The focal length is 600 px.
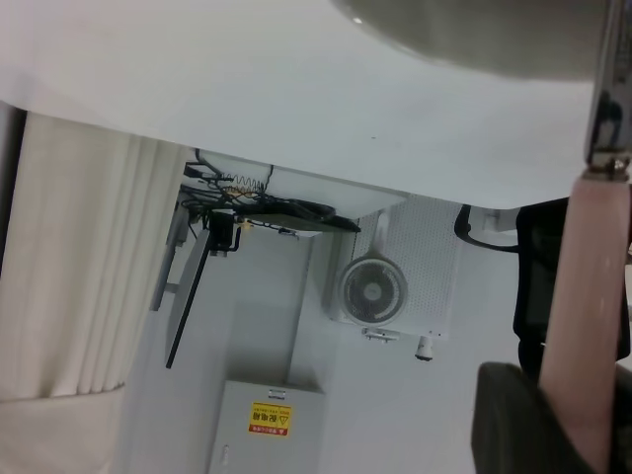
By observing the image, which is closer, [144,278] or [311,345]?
[144,278]

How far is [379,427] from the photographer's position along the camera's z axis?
91.97 inches

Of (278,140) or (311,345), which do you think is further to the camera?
(311,345)

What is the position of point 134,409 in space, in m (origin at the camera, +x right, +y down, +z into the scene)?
(-0.645, 0.614, 2.219)

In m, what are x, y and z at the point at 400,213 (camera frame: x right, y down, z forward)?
(0.339, -0.107, 2.265)

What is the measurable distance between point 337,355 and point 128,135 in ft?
5.602

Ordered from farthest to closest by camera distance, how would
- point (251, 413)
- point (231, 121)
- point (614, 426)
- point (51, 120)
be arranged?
point (251, 413), point (51, 120), point (231, 121), point (614, 426)

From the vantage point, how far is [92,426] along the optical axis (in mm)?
749

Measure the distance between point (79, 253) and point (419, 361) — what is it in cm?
185.4

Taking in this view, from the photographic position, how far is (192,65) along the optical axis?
41.7 cm

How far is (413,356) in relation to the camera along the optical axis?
92.90 inches

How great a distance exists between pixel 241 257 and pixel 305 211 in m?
0.737

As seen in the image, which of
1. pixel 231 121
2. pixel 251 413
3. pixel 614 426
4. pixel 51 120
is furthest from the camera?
pixel 251 413

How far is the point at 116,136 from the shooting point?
709 millimetres

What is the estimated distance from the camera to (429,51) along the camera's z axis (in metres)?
0.330

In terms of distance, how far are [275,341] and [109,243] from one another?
164.8cm

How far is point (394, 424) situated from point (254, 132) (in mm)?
1995

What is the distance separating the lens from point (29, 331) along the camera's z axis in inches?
27.29

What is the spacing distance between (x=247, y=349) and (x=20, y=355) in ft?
5.390

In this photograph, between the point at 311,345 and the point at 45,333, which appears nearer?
the point at 45,333

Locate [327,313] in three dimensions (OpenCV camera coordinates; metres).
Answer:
(0.063, 0.271, 2.275)

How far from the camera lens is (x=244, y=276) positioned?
7.554 feet

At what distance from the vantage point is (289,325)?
2342 millimetres
